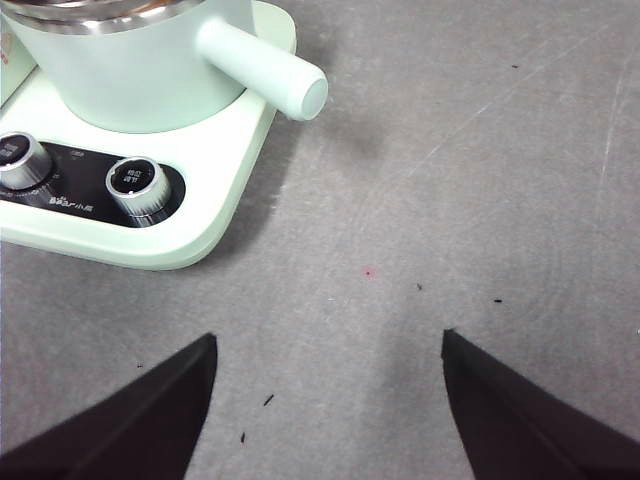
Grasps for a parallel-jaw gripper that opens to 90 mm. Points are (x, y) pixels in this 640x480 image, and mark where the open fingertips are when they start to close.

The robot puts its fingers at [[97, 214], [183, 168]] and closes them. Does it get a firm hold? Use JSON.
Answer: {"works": true}

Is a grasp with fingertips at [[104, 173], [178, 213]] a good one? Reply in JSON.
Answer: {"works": true}

